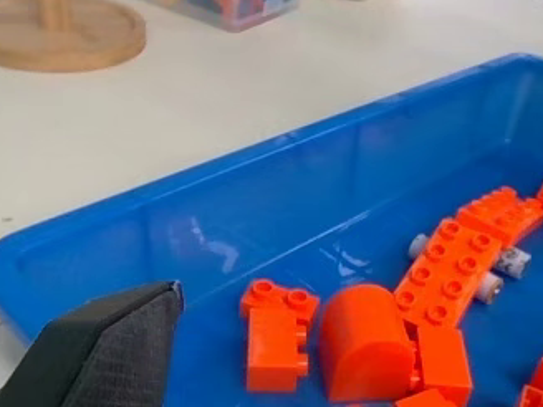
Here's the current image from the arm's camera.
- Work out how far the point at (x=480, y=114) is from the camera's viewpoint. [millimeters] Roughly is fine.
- 393 mm
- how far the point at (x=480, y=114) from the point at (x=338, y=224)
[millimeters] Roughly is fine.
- 129 mm
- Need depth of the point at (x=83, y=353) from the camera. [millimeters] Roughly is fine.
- 73 mm
